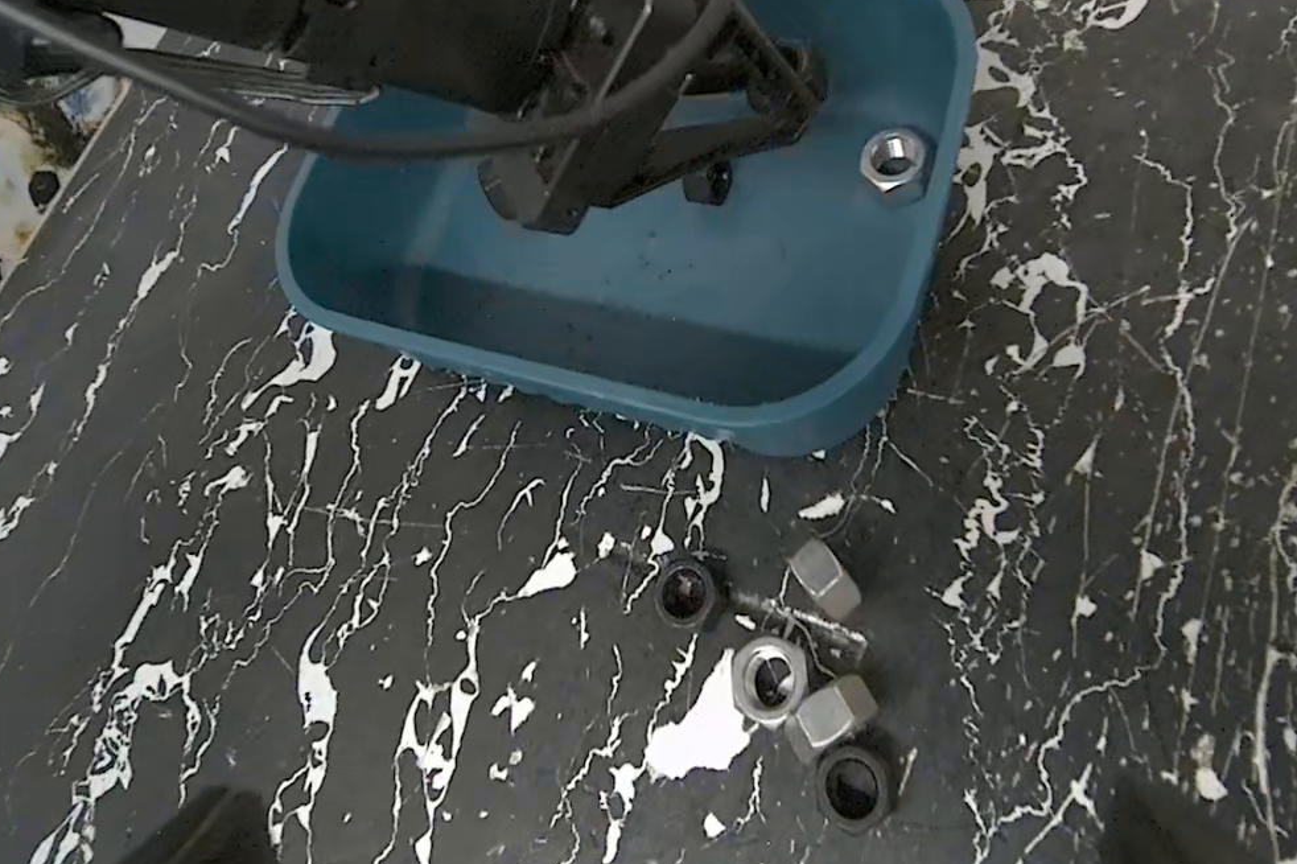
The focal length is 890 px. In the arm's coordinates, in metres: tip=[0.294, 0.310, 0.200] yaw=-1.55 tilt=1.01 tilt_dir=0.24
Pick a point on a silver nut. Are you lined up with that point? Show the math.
Silver nut: at (820, 572)
Where the gripper would land, going straight down: (909, 845)
Offset right in the picture ≈ -0.016 m
Offset up in the picture ≈ 0.066 m
Picture right, in the arm's axes = (cos(yaw), sin(yaw)) = (cos(-1.55), sin(-1.55)) = (0.021, -1.000)
Picture up, in the arm's axes = (-sin(yaw), cos(yaw)) = (1.000, 0.021)
Move = offset right × picture right + offset up × picture up = -0.016 × (0.021, -1.000) + 0.066 × (1.000, 0.021) = (0.066, 0.017) m
New position = tip + move = (0.294, 0.310) + (0.066, 0.017) = (0.360, 0.327) m
Distance to move = √(0.066² + 0.017²) = 0.068 m
Lined up (within 0.02 m)? 0.068 ≥ 0.02, so no
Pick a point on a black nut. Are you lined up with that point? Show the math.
Black nut: at (688, 595)
Where the gripper would land, going straight down: (909, 845)
Offset right in the picture ≈ -0.065 m
Offset up in the picture ≈ 0.068 m
Picture right, in the arm's axes = (cos(yaw), sin(yaw)) = (cos(-1.55), sin(-1.55)) = (0.021, -1.000)
Picture up, in the arm's axes = (-sin(yaw), cos(yaw)) = (1.000, 0.021)
Move = offset right × picture right + offset up × picture up = -0.065 × (0.021, -1.000) + 0.068 × (1.000, 0.021) = (0.067, 0.066) m
New position = tip + move = (0.294, 0.310) + (0.067, 0.066) = (0.361, 0.376) m
Distance to move = √(0.067² + 0.066²) = 0.094 m
Lined up (within 0.02 m)? 0.094 ≥ 0.02, so no
